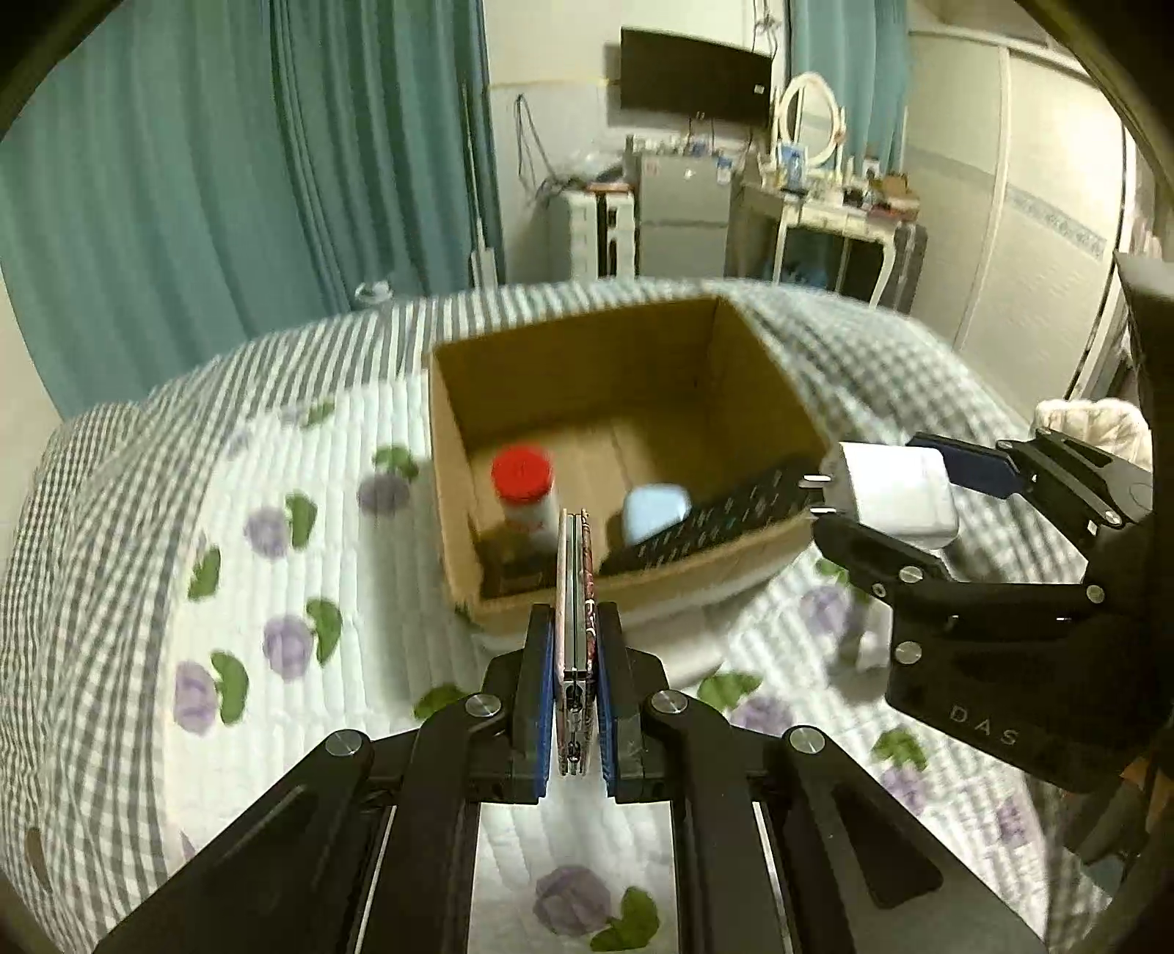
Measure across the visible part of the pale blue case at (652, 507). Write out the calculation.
True size ≈ 5.1 cm
Edges: (621, 523), (686, 491)
Size in pixels = sqrt((686 - 621)^2 + (523 - 491)^2) = 72 px
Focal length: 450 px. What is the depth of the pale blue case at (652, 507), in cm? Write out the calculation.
Distance from the camera = focal length * true size / size in pixels = 450 * 5.1 / 72 = 31.9 cm
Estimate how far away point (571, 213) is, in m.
1.406
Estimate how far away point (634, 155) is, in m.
1.349
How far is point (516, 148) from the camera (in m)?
1.499
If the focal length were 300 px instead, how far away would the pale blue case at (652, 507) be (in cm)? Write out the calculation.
Distance from the camera = focal length * true size / size in pixels = 300 * 5.1 / 72 = 21.2 cm
